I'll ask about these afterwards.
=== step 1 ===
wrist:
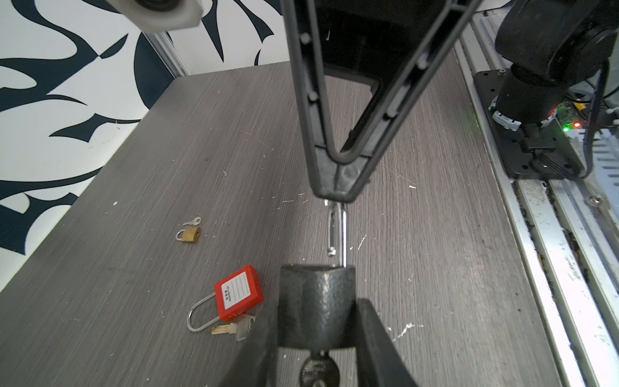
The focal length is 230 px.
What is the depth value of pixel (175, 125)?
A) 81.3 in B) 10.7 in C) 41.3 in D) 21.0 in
D
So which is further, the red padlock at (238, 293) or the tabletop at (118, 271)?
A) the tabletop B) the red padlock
A
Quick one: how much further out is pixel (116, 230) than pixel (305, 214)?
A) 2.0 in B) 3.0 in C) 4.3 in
B
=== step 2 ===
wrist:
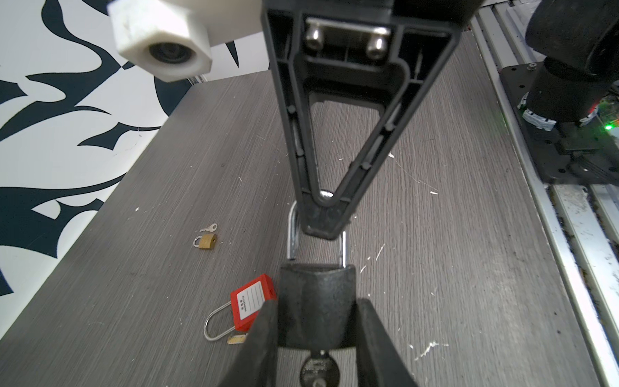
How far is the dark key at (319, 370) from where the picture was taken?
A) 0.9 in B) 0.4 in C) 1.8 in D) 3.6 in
D
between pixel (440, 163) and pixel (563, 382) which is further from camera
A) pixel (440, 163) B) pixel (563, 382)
A
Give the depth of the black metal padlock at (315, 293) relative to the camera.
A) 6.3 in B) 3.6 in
B
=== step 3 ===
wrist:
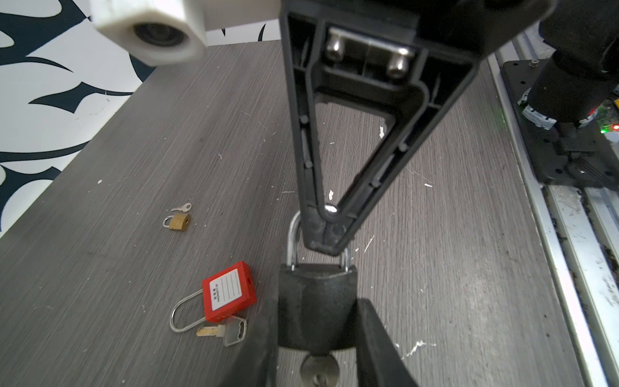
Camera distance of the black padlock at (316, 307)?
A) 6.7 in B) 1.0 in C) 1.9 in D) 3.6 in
D
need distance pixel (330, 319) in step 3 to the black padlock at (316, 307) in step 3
0.3 in
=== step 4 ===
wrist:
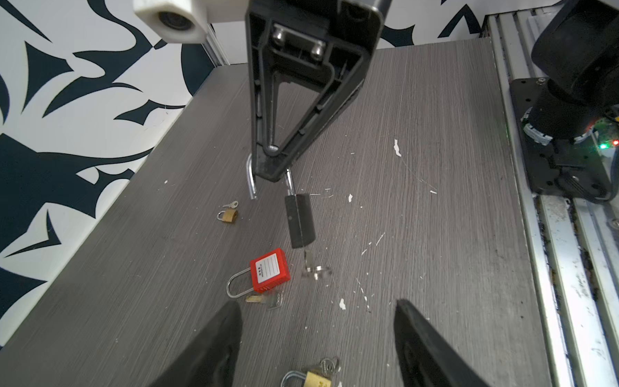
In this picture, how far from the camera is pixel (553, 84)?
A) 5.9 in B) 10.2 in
B
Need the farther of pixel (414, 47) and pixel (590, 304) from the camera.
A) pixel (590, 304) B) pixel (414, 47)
B
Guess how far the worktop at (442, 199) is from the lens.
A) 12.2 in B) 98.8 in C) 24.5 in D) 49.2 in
A
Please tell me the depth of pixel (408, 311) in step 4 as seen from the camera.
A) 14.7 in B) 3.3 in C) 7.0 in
B
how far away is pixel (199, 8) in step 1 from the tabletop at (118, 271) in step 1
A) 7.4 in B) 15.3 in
B
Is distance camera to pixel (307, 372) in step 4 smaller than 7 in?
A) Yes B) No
B
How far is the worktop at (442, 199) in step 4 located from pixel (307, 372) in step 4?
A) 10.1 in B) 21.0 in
A
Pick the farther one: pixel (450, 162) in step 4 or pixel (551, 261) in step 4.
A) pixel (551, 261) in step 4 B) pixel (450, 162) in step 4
B
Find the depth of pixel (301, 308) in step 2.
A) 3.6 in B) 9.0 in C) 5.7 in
A
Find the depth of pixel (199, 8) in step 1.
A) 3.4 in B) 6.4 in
A
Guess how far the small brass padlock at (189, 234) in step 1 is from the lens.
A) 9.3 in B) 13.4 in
B
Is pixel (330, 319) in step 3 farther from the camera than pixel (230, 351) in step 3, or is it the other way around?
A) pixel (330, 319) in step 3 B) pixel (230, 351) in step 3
B
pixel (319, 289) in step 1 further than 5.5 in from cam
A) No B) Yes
A
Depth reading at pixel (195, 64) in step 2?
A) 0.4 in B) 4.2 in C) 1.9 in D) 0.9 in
B
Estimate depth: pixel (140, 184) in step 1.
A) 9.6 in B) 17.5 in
B
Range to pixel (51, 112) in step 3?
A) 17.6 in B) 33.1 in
A
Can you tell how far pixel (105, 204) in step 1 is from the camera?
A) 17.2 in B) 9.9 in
A
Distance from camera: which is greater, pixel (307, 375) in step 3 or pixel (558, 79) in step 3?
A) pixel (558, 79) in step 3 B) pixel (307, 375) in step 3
A
